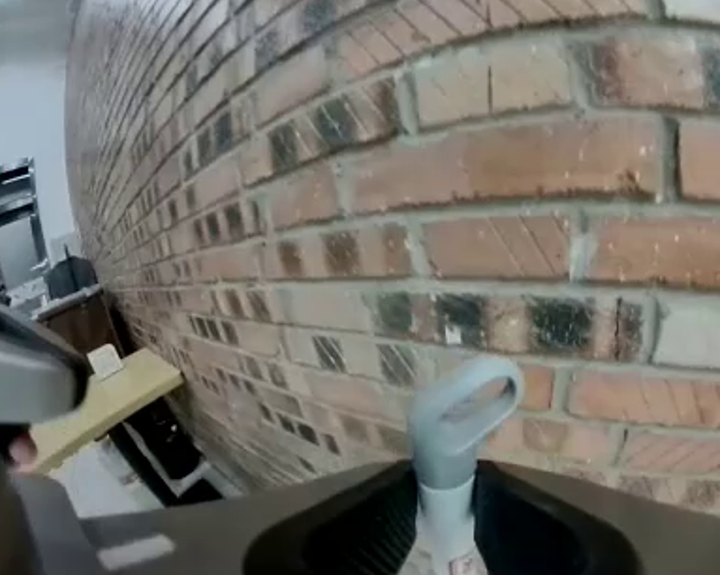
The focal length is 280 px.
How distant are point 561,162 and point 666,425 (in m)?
0.23

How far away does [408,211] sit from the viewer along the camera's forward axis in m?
0.23

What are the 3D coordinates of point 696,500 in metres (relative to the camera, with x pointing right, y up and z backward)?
(0.311, -0.210, -0.098)

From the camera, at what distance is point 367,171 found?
0.803 feet

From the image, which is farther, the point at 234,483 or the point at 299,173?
the point at 234,483

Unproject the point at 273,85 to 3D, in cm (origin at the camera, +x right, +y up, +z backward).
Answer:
(-10.4, 21.5, -29.0)

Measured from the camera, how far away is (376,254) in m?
0.26

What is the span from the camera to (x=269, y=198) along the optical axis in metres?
0.34

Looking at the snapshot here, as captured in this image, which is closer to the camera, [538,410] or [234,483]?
[538,410]

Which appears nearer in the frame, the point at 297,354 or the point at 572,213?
the point at 572,213

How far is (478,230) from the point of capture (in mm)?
196

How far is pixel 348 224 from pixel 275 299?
6.79 inches

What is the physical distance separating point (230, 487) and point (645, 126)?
1.73 m

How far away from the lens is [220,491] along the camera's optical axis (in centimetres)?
122.1

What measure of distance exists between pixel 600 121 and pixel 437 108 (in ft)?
0.37

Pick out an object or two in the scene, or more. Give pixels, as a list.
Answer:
- pale grey broom handle (453, 489)

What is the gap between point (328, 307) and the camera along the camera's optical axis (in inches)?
12.98

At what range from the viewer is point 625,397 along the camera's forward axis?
0.14 meters
